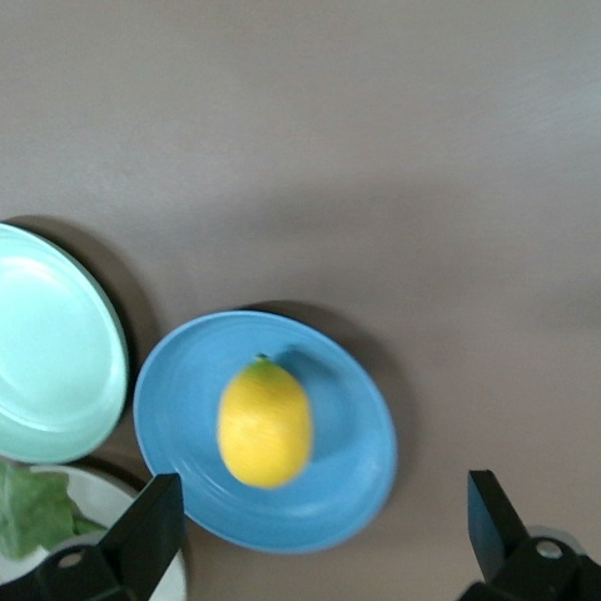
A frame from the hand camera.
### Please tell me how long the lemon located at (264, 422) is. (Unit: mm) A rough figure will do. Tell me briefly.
Somewhere around 88 mm.

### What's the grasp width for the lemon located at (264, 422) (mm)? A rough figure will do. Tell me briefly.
About 60 mm, judging by the image.

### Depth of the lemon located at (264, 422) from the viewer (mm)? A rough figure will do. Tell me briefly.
307 mm or so.

